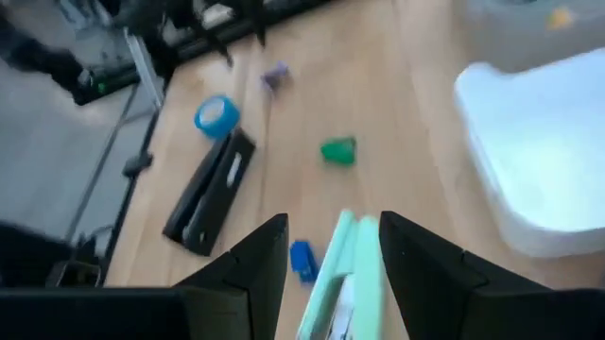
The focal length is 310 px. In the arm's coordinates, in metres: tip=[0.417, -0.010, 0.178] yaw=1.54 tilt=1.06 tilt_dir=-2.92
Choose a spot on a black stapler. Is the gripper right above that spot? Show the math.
Black stapler: at (192, 229)
Spot straight below the gripper: (407, 318)
Gap right in the picture ~ -0.203 m
Gap up in the picture ~ 0.098 m
Picture right, in the arm's axes = (cos(yaw), sin(yaw)) = (cos(1.54), sin(1.54)) = (0.031, 1.000)
Picture up, in the arm's axes = (-sin(yaw), cos(yaw)) = (-1.000, 0.031)
Move = gap right * picture right + gap up * picture up = -0.203 * (0.031, 1.000) + 0.098 * (-1.000, 0.031) = (-0.104, -0.200) m
New position = tip + move = (0.417, -0.010) + (-0.104, -0.200) = (0.313, -0.210) m
Length of the move = sqrt((-0.104)**2 + (-0.200)**2) = 0.225 m
Lined up (within 0.02 m)? 0.225 >= 0.02, so no
